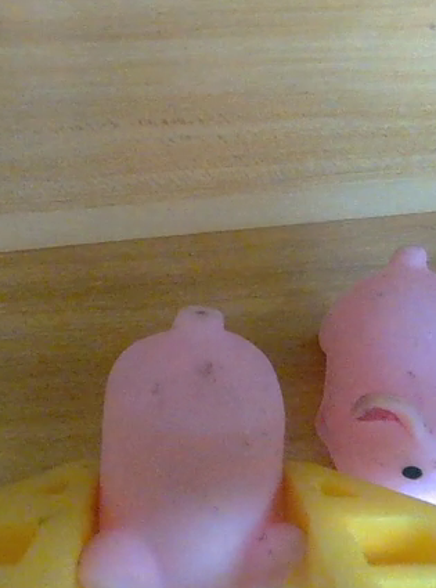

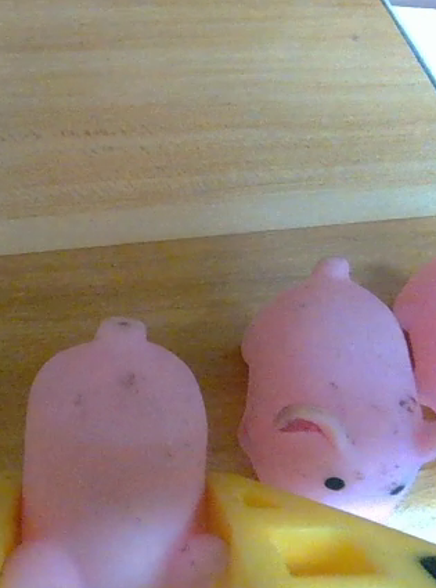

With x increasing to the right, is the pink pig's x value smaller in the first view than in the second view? no
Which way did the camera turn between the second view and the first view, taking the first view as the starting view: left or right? right
